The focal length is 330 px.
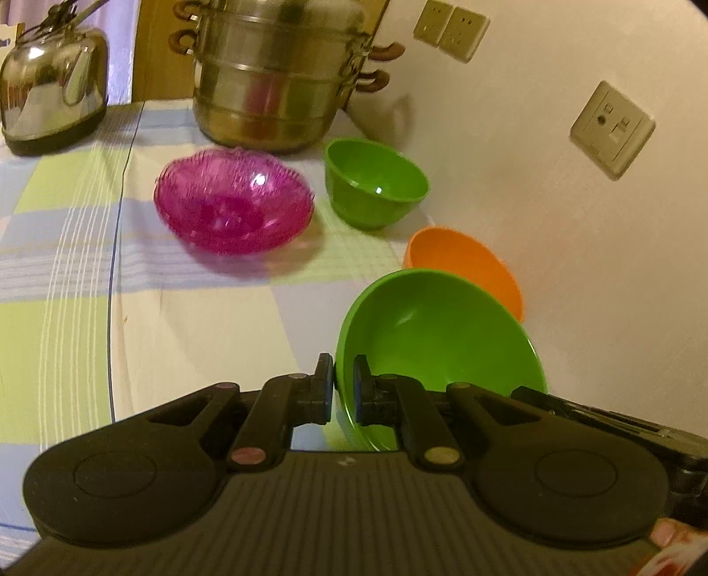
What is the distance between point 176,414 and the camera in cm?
7.5

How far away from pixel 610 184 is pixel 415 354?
294 mm

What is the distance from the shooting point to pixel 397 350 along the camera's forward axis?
0.735 feet

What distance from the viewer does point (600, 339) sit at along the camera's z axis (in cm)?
29.2

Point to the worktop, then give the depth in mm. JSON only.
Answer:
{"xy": [177, 319], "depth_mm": 278}

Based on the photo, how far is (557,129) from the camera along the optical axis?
0.312 meters

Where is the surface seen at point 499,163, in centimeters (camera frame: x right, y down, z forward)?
(21.6, -16.4, 40.4)

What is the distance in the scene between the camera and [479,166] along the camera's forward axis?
17.12 inches

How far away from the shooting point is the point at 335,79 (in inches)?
16.73

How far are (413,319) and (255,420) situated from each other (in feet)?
0.541

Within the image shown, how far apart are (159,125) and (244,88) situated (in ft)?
0.681

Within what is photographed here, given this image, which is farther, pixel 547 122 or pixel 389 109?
pixel 389 109

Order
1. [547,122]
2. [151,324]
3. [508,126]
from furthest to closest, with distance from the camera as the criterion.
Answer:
[508,126], [547,122], [151,324]

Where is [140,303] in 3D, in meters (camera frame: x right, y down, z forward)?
(-0.196, 0.022, 0.273)

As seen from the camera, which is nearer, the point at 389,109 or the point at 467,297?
the point at 467,297

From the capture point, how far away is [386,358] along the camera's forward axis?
0.221 metres

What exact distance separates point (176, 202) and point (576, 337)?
1.618 ft

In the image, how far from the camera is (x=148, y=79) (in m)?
0.487
